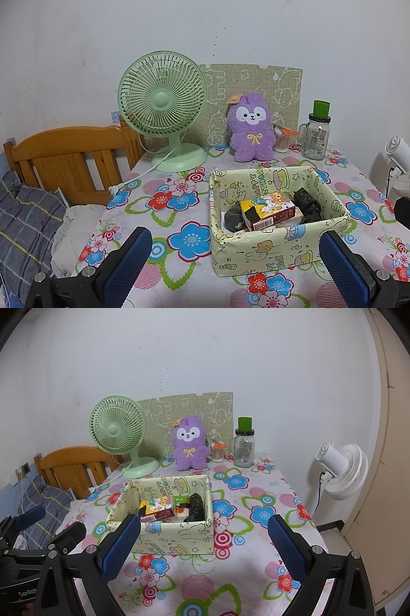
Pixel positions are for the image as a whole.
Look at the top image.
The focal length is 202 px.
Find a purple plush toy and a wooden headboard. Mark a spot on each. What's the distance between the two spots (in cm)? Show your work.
Purple plush toy: pixel (252, 129), depth ~ 57.7 cm
Wooden headboard: pixel (68, 158), depth ~ 64.4 cm
Gap in the image plane ~ 76.2 cm
Depth gap = 64.4 - 57.7 = 6.7 cm
Distance = sqrt(gap in the image plane**2 + depth gap**2) = sqrt(76.2**2 + 6.7**2) = 76.5 cm
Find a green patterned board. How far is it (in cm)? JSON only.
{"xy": [252, 86], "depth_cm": 62.7}
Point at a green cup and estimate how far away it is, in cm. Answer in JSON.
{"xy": [321, 109], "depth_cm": 54.7}
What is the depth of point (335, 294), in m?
0.231
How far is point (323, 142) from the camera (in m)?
0.584
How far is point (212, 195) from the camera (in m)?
0.291
